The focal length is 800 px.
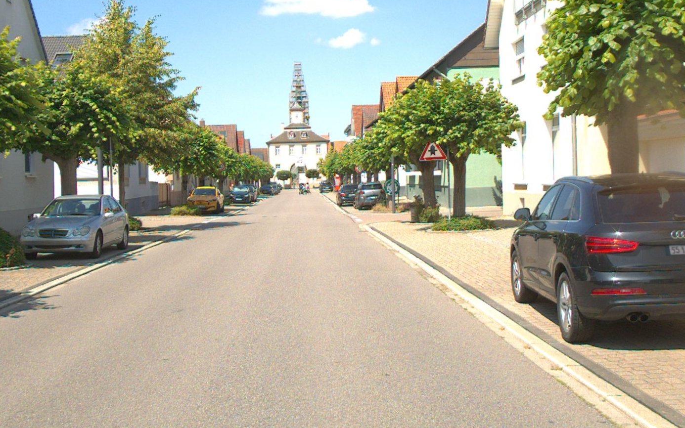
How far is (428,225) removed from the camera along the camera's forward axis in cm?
2868

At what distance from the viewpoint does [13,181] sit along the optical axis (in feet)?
87.7

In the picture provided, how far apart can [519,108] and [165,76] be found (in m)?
13.1

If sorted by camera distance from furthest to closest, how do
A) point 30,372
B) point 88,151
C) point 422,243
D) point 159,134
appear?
1. point 159,134
2. point 88,151
3. point 422,243
4. point 30,372

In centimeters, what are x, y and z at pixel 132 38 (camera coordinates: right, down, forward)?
(-775, -616, 2900)

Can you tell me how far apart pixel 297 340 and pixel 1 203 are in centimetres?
2067

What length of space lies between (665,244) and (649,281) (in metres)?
0.39

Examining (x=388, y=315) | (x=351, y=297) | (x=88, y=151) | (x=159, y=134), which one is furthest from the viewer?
(x=159, y=134)

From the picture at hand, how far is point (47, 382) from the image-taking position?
6.50 meters

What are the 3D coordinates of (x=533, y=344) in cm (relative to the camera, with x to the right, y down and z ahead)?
(191, 125, 812)

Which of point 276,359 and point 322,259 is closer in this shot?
point 276,359

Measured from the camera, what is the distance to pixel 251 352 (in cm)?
746

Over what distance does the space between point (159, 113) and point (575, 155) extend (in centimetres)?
1488

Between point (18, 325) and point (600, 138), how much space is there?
17.3 metres

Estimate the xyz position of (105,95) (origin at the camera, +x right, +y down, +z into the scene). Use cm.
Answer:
(-687, -328, 2290)

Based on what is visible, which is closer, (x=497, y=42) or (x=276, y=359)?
(x=276, y=359)

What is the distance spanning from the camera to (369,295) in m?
11.5

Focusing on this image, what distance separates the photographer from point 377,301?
10928 millimetres

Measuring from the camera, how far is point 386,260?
54.9 ft

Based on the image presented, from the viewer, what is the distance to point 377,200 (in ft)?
156

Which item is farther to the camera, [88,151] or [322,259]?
[88,151]

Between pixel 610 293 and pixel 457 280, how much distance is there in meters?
5.82

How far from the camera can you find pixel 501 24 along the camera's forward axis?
31.4 m
